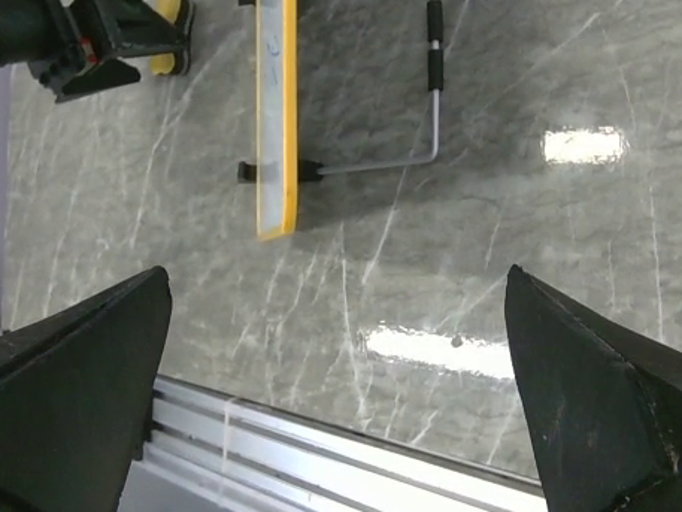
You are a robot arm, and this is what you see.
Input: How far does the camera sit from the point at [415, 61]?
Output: The range from the camera to the point at [415, 61] is 38.6 cm.
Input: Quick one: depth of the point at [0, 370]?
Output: The camera depth at the point at [0, 370] is 8.5 cm.
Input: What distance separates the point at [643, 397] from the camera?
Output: The distance from the camera to the point at [643, 397] is 8.1 cm.
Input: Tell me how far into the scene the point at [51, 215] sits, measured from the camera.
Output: From the lens, the point at [51, 215] is about 70.7 cm away.
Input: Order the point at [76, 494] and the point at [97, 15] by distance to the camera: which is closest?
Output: For the point at [76, 494] versus the point at [97, 15], closer to the camera is the point at [76, 494].
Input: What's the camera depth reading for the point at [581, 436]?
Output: Along the camera's viewing axis, the point at [581, 436] is 10.3 cm out.
